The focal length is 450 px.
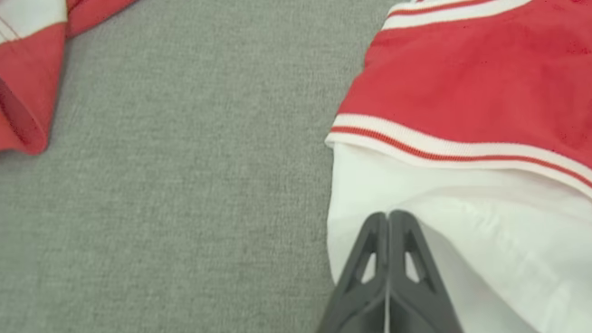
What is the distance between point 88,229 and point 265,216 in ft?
0.222

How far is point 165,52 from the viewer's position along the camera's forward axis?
23.5 centimetres

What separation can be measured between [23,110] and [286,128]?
4.46 inches

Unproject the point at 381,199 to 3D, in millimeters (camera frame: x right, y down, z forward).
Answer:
(33, 13, 167)

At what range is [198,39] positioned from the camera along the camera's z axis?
0.239 m

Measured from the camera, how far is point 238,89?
216 millimetres

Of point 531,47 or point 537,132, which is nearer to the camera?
point 537,132

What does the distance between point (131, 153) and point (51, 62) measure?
2.46 inches

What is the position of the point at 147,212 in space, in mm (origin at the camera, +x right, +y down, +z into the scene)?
(-57, 18, 187)

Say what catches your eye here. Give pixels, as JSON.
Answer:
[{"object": "white sleeve", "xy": [530, 283]}]

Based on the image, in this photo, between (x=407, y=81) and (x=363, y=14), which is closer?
(x=407, y=81)

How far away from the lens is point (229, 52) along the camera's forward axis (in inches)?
9.10

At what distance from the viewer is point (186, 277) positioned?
0.172 m

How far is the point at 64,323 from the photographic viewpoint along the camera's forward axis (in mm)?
170

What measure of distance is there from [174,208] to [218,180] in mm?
20

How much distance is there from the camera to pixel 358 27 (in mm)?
235

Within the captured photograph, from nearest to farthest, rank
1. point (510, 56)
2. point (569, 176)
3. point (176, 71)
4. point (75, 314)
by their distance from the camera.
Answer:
point (569, 176), point (75, 314), point (510, 56), point (176, 71)

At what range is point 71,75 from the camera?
0.759ft
